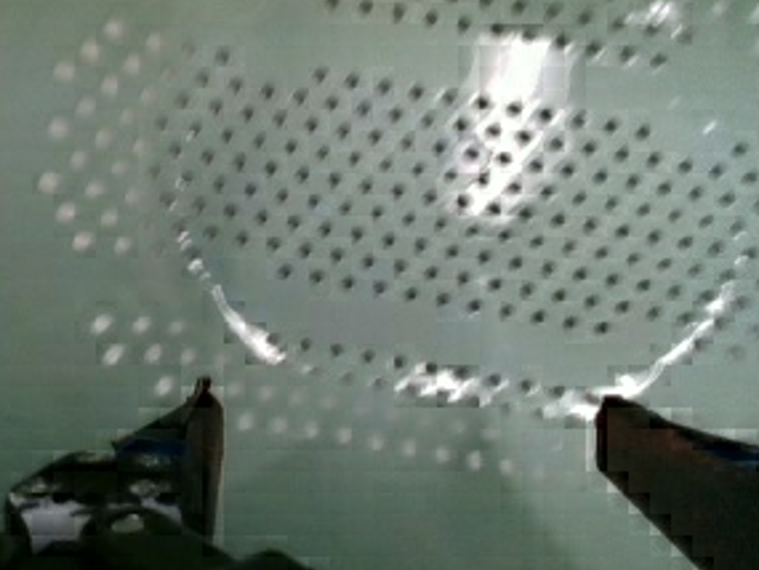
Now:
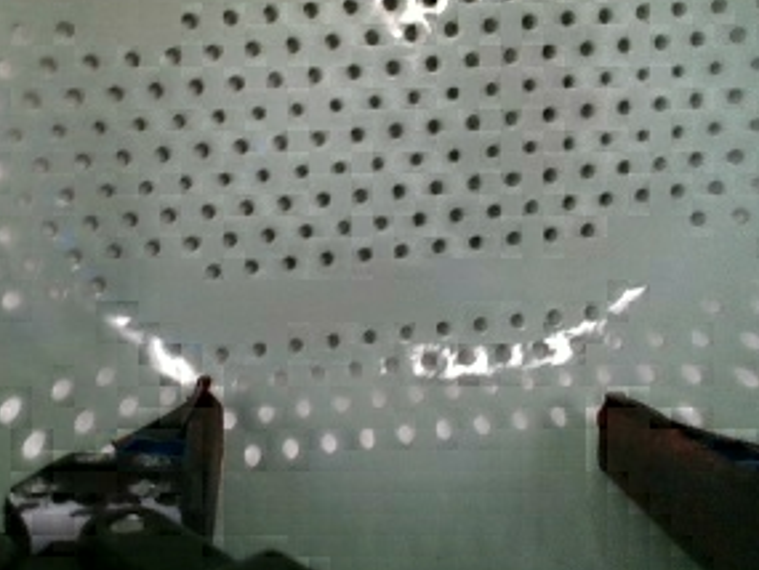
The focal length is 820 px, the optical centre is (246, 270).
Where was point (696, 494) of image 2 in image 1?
on the gripper
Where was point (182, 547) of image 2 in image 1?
on the gripper
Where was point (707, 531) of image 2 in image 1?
on the gripper
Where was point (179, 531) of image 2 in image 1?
on the gripper
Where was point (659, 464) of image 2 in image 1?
on the gripper
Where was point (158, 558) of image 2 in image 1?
on the gripper
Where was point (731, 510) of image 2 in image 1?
on the gripper
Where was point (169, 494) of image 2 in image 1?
on the gripper
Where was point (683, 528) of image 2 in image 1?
on the gripper
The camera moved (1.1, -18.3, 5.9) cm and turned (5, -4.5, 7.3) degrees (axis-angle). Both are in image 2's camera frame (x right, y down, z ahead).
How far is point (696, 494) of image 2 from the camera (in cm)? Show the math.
Same point in image 1: it moves with the camera, so can't triangulate
Estimated depth ≈ 13.8 cm
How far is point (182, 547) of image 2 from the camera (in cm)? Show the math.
Same point in image 1: it moves with the camera, so can't triangulate
Estimated depth ≈ 9.8 cm
